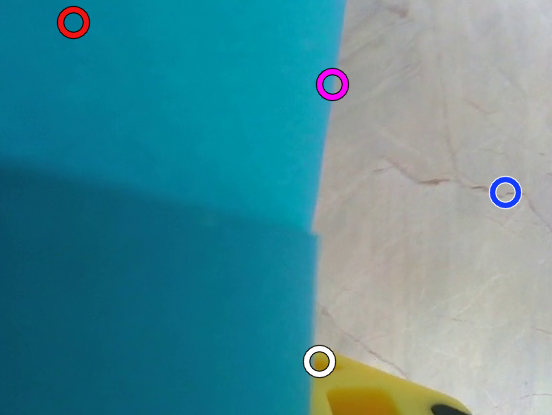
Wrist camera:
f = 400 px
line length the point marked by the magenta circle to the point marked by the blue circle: 8.2 cm
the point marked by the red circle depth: 8.6 cm
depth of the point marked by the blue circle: 14.6 cm
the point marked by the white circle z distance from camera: 7.8 cm
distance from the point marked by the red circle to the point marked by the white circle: 8.9 cm
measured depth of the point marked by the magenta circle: 11.5 cm
